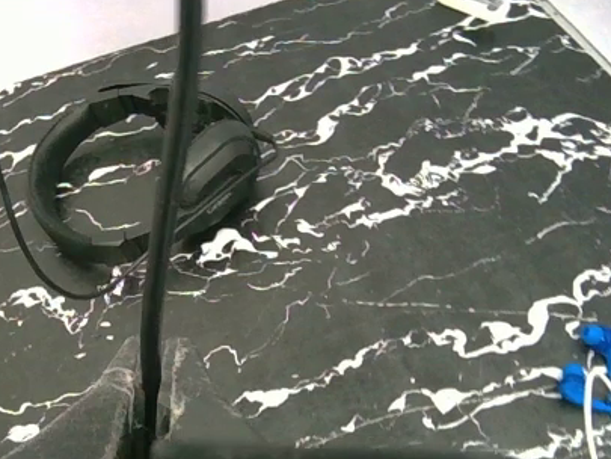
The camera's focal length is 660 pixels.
the table at x=397, y=207 camera distance = 50.8 centimeters
depth reading for the black headphones at x=141, y=184 = 52.3 centimeters
camera-nearest of the surface at x=516, y=138 and the surface at x=264, y=363 = the surface at x=264, y=363
the surface at x=198, y=334 distance to camera = 44.3 centimeters
the surface at x=263, y=248 vs the surface at x=133, y=372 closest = the surface at x=133, y=372
est. distance the table at x=397, y=207 to the black headphones at x=141, y=184 = 20.2 centimeters
the surface at x=545, y=136 camera range = 55.0 centimeters
the surface at x=141, y=94 camera depth = 52.2 centimeters
